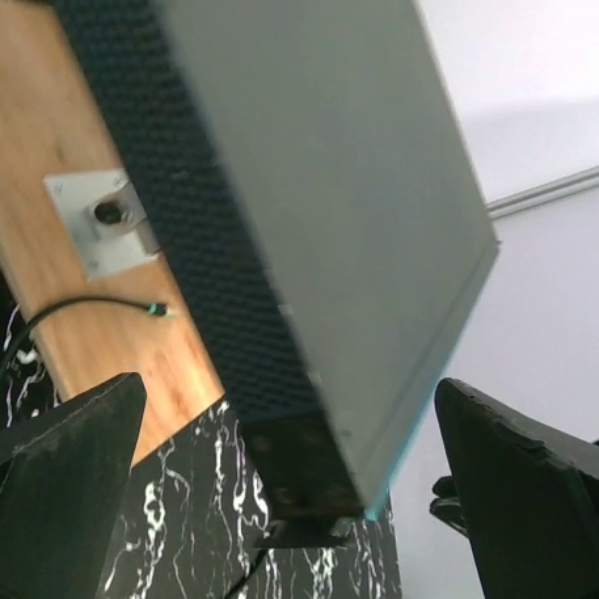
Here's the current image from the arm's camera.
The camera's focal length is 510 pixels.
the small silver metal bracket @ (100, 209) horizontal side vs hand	left
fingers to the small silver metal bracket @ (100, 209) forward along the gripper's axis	29.1 centimetres
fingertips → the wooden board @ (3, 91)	44.4 centimetres
